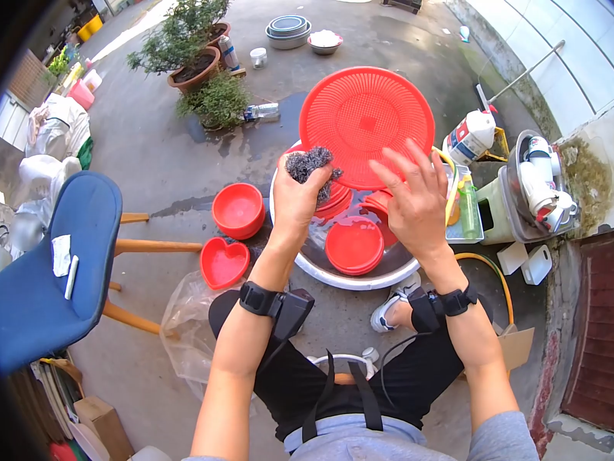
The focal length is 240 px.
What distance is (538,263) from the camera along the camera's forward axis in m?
0.649

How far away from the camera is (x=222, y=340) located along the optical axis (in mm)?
282

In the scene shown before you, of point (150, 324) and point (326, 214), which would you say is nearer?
point (326, 214)

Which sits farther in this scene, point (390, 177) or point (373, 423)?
point (373, 423)

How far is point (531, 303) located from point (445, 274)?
98.1 cm

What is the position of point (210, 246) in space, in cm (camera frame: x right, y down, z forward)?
(-33.7, 5.2, 77.2)

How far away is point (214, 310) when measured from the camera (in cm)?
35.9

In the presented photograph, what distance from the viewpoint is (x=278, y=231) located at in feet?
0.947

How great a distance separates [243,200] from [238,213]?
0.164 feet

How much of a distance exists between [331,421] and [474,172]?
3.532ft

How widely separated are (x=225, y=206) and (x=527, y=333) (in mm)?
1154

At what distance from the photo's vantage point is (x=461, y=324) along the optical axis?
10.21 inches

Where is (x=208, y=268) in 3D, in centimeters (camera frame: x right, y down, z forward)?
(-34.2, 12.5, 75.9)

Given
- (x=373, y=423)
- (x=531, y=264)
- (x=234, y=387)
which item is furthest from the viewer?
(x=531, y=264)

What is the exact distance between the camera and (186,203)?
2.898 ft

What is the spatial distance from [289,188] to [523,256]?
41.48 inches

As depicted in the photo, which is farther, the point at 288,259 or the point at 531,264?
the point at 531,264

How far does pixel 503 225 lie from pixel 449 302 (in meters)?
0.599

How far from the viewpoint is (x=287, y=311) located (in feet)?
0.933

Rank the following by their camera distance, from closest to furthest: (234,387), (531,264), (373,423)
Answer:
(234,387), (373,423), (531,264)

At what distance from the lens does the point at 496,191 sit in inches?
24.12

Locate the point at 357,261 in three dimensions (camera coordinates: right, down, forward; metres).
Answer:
(0.173, 0.108, 0.801)

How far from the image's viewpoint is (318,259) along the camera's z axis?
84.6 cm
